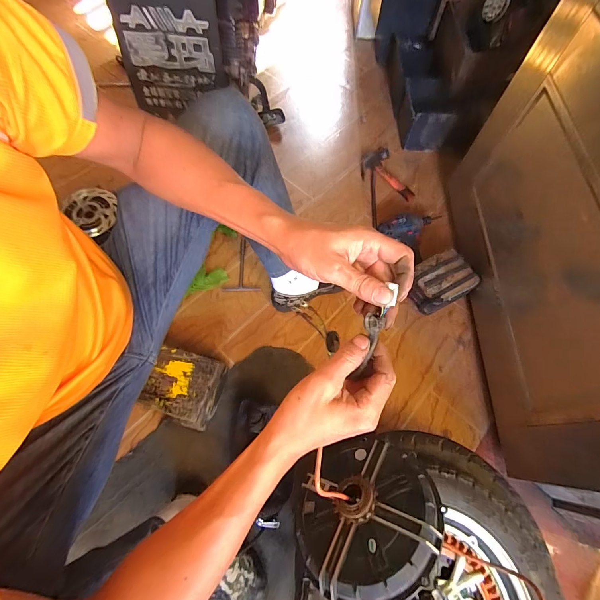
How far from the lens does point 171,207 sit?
0.480m

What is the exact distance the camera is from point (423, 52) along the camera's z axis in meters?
1.170

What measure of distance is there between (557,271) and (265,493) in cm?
82.3

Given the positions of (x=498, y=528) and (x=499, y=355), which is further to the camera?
(x=499, y=355)

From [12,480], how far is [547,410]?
2.566ft

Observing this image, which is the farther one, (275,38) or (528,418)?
(275,38)

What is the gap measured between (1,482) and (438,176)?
1.225 metres

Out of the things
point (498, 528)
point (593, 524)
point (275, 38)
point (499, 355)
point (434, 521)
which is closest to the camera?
point (434, 521)

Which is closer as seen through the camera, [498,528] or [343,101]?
[498,528]

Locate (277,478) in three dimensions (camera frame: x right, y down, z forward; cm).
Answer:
(-2.1, 16.6, 29.4)

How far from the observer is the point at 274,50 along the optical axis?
1.386 meters

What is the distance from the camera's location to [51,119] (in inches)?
9.73

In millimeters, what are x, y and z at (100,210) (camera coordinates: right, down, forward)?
(-510, -228, 809)

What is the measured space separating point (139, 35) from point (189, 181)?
395 mm

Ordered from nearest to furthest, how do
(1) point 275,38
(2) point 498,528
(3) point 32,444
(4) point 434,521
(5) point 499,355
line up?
(3) point 32,444, (4) point 434,521, (2) point 498,528, (5) point 499,355, (1) point 275,38

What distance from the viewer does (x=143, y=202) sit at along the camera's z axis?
473mm

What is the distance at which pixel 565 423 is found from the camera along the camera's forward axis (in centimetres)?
52.9

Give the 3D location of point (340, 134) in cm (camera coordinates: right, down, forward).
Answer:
(14.4, -58.7, 112.3)

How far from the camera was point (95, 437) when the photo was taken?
1.345 feet

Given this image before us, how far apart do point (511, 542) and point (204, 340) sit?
2.230ft

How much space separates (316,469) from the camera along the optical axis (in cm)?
41.4

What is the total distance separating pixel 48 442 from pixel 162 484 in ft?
1.117

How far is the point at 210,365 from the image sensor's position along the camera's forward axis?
64.6 centimetres
